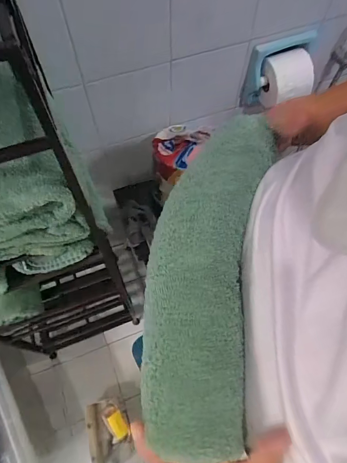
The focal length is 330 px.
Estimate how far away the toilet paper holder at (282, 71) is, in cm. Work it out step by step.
Edge pixels: (315, 29), (243, 112)
Actual size ≈ 26.9 cm
Apparent size = √((315 − 243)² + (112 − 29)²) = 110 px
Distance = focal length × actual size / apparent size = 330 × 26.9 / 110 = 80.7 cm
